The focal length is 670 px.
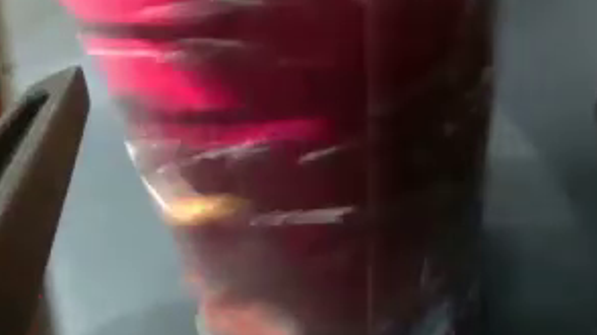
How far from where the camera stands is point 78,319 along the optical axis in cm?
18.8

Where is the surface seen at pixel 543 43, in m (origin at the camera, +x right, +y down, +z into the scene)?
(0.089, -0.046, 0.240)

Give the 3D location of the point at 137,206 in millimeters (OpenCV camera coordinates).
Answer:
(-51, 12, 209)

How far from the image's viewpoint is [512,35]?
0.24 metres

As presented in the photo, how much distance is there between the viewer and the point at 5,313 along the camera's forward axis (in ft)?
0.29

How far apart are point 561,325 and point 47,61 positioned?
195mm

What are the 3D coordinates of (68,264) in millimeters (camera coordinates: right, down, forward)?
(-68, 28, 199)

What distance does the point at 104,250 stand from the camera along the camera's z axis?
20.0 centimetres

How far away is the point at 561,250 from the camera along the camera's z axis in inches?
7.42

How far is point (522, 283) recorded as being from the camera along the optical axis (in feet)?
0.61

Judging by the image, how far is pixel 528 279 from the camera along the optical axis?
18.5 centimetres

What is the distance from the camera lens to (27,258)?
95mm

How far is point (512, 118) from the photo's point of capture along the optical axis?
22.0cm
